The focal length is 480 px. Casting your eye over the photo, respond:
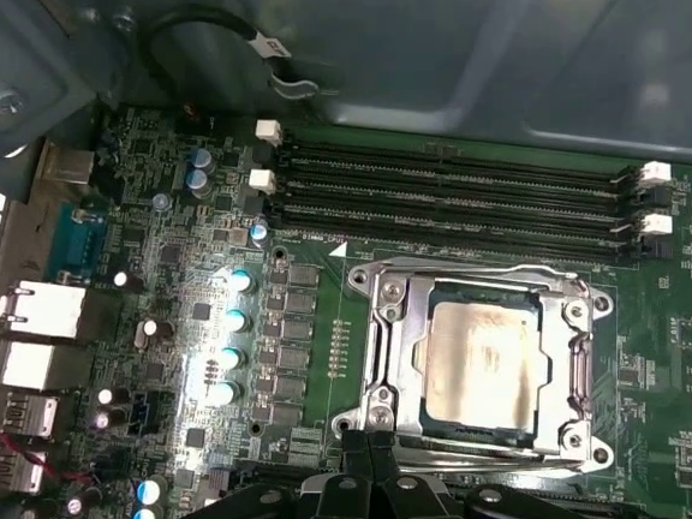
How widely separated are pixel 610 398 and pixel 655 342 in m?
0.028

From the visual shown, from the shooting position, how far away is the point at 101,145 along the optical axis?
190mm

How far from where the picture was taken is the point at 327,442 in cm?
17.2

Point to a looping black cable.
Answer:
(210, 15)

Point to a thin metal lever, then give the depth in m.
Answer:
(483, 460), 0.170 m

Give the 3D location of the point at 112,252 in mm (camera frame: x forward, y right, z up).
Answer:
(184, -91, 3)

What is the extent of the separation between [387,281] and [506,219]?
54 mm

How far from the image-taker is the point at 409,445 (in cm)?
17.0

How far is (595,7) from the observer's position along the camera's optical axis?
12.7 centimetres

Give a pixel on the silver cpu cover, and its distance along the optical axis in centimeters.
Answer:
(393, 323), 17.7 centimeters

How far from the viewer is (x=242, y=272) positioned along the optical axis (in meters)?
0.176

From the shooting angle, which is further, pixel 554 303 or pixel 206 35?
pixel 554 303

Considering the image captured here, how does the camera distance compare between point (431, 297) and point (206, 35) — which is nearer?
point (206, 35)

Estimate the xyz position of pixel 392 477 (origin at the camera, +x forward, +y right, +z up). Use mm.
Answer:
(117, 12, -54)

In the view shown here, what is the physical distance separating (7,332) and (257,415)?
0.087 metres

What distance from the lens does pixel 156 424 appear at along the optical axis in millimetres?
171

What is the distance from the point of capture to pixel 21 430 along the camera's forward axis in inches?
6.11

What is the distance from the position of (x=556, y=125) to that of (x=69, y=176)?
181 millimetres

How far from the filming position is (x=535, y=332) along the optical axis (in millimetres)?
175
